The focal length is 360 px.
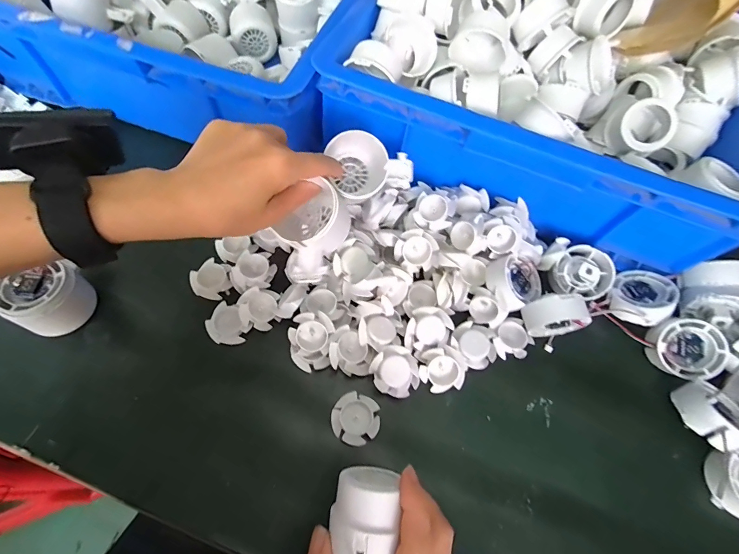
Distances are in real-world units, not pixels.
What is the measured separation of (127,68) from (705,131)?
0.56 metres

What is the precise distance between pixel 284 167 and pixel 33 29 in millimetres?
316

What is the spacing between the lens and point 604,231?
369 millimetres

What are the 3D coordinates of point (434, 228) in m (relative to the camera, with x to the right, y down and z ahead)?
(0.064, -0.048, 0.363)

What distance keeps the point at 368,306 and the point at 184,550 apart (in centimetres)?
40.0

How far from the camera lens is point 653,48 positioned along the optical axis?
366 millimetres

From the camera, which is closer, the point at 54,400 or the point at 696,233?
the point at 54,400

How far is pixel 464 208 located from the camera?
383 mm

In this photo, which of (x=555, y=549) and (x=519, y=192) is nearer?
(x=555, y=549)

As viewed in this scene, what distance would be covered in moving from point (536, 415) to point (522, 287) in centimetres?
11.8

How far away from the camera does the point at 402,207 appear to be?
37.7cm

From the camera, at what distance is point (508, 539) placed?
0.933 ft

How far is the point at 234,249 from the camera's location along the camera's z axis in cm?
37.6

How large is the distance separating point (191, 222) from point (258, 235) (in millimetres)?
144

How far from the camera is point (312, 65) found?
324 millimetres

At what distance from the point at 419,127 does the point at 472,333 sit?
196 millimetres

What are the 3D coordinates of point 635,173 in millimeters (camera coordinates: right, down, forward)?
(220, -85, 306)

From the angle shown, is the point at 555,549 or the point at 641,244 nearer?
the point at 555,549

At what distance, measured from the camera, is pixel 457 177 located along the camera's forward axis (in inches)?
14.93

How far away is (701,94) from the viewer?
361 mm

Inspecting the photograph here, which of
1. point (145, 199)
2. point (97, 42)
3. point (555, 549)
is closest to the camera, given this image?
point (145, 199)

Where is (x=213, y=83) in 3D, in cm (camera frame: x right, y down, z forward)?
(-14.6, -18.1, 33.6)

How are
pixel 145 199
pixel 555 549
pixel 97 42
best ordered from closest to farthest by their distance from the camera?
pixel 145 199 < pixel 555 549 < pixel 97 42
